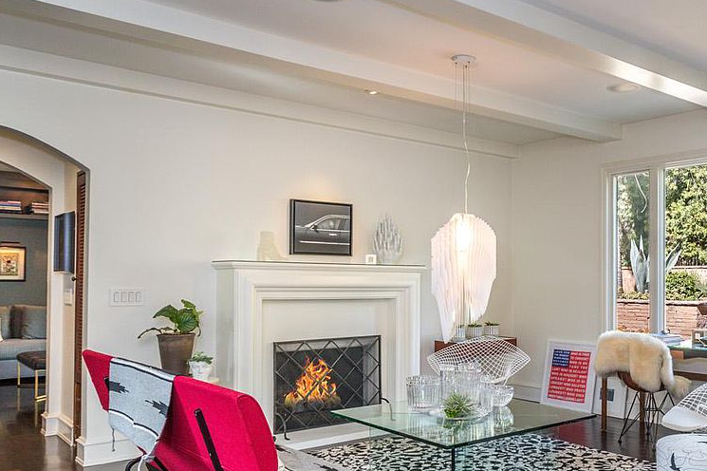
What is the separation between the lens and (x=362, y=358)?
6.50 m

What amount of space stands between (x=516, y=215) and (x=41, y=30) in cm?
479

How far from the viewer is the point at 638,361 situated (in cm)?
499

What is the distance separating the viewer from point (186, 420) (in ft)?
10.2

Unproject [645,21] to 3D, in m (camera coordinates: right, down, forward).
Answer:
(1.73, -1.28, 3.94)

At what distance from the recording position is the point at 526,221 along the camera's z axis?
7.58 metres

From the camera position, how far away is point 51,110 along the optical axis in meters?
5.46

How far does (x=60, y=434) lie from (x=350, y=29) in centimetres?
424

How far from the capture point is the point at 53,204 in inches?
261

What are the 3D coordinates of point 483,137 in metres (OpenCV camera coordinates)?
(1.39, -1.04, 7.31)

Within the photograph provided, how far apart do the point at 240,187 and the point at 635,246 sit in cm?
367

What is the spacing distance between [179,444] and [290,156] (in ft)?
11.3

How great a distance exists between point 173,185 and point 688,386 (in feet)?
14.1

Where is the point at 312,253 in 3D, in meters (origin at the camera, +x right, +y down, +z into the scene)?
(-0.32, 0.16, 6.33)

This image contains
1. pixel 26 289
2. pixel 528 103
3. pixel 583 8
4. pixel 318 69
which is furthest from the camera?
pixel 26 289

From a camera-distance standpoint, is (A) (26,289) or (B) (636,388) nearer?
(B) (636,388)

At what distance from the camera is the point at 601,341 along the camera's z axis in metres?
5.27

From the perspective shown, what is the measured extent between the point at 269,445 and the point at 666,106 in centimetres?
486

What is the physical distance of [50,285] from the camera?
675 centimetres

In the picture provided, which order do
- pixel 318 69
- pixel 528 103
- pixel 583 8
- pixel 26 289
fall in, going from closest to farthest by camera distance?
pixel 583 8, pixel 318 69, pixel 528 103, pixel 26 289

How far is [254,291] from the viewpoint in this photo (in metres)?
5.65

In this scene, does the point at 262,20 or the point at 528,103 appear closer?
the point at 262,20

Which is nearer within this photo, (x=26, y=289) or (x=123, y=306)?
(x=123, y=306)
